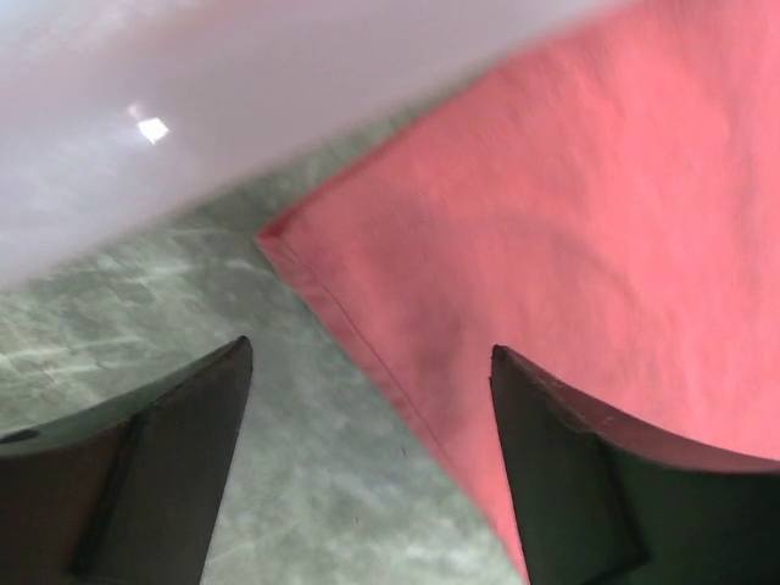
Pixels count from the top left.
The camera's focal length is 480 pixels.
left/right distance from the fingertips to the cloth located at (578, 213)
Answer in cm. A rough figure will do. Use a full sentence.
Laterally, the cloth lies away from the gripper tips by 7 centimeters right.
how far in front of the tool tip is the cloth, along the approach
Answer in cm. A rough figure will do. Use a full sentence.
Measured along the approach axis, the fingertips are short of the cloth by 5 centimeters.
